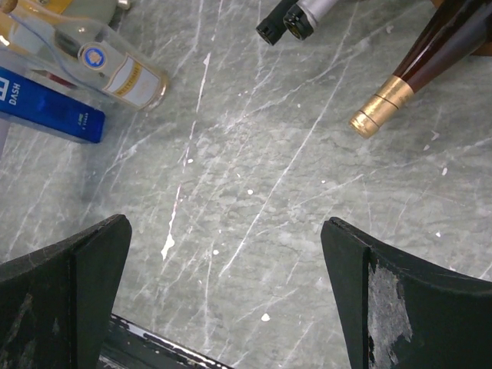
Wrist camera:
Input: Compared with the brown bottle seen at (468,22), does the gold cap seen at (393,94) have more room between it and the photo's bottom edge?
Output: no
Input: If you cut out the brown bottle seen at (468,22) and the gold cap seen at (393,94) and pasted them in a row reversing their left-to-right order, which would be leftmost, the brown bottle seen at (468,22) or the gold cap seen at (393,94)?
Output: the brown bottle
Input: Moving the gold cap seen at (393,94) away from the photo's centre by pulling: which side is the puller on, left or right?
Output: right
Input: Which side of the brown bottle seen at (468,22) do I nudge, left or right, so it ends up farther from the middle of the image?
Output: left
